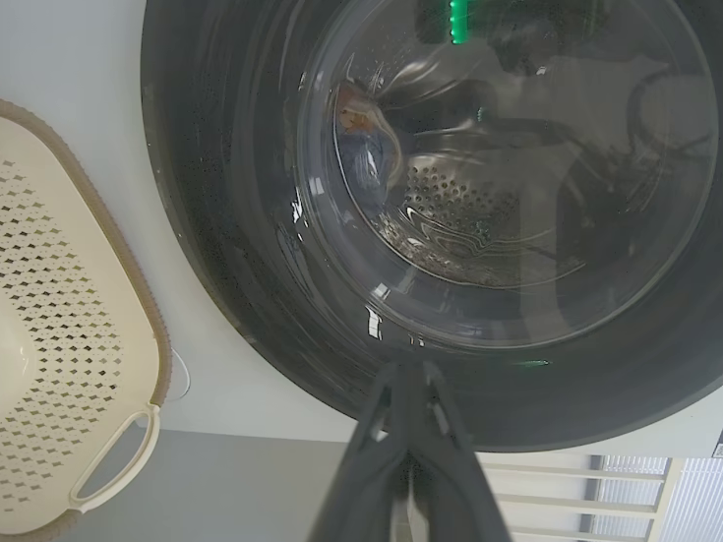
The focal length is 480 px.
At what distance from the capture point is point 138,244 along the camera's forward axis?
45.0 cm

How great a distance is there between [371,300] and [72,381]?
306 millimetres

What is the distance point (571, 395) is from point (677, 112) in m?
0.221

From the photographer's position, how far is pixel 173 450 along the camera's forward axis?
685mm

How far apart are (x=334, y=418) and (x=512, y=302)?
23.1 centimetres

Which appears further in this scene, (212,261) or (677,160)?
(212,261)

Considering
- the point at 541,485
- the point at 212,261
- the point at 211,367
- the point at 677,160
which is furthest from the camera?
the point at 541,485

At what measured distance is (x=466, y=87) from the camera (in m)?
0.339

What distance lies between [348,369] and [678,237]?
269 millimetres

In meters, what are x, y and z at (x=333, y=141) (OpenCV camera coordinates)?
(-0.019, -0.094, 0.361)

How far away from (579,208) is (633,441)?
23.8 cm

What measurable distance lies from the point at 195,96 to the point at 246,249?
10.8 centimetres

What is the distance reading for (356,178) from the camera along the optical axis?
1.237ft

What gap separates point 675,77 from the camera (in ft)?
0.920

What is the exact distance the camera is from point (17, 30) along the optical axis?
1.240ft

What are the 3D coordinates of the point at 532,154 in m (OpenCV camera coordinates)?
(0.126, -0.086, 0.348)

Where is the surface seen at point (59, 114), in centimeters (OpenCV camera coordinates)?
(-23.3, -12.1, 40.2)

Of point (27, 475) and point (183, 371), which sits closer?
point (27, 475)

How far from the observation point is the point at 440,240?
0.396 m

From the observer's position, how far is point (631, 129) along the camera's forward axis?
30.7 cm

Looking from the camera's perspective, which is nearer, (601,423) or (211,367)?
(601,423)

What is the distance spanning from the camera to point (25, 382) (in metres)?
0.493

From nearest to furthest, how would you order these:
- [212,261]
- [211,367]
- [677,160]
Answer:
[677,160], [212,261], [211,367]
